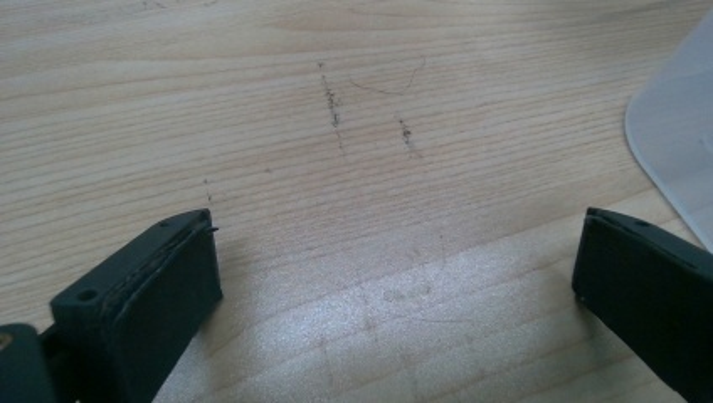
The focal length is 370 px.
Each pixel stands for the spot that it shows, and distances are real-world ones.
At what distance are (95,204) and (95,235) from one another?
0.011 meters

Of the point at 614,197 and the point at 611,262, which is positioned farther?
the point at 614,197

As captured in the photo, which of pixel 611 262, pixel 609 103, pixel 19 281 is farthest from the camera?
pixel 609 103

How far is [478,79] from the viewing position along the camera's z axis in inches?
4.99

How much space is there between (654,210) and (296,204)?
103mm

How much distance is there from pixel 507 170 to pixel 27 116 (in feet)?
0.520

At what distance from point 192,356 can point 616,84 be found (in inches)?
6.16

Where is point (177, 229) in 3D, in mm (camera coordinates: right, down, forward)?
(-36, 5, 72)

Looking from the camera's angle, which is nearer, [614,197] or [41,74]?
[614,197]

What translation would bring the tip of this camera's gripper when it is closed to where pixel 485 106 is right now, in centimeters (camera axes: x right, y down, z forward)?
(3.3, -3.9, 0.8)

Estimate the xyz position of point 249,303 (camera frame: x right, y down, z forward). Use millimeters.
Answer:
(-28, 26, 94)

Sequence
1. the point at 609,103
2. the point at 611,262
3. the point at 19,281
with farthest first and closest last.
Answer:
the point at 609,103
the point at 19,281
the point at 611,262

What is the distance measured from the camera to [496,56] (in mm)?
132

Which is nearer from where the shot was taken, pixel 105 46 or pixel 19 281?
pixel 19 281

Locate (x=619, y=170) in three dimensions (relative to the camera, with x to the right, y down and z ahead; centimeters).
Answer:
(8.0, -1.0, 11.0)

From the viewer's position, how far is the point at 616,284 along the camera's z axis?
2.87 inches

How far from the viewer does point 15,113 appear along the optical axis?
0.123 metres

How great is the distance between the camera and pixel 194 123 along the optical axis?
0.120 metres

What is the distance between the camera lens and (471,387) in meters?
0.085

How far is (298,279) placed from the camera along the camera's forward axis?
0.097m

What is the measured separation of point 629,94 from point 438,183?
3.05 inches

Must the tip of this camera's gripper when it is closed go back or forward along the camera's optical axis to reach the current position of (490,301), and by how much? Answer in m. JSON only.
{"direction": "back", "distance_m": 0.020}

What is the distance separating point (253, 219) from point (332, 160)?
0.097 ft

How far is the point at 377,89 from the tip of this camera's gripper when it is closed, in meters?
0.047

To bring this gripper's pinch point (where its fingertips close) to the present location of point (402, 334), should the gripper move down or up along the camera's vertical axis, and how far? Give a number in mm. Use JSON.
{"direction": "down", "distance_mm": 26}

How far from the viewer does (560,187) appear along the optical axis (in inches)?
4.25

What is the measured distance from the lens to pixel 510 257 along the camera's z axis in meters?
0.098
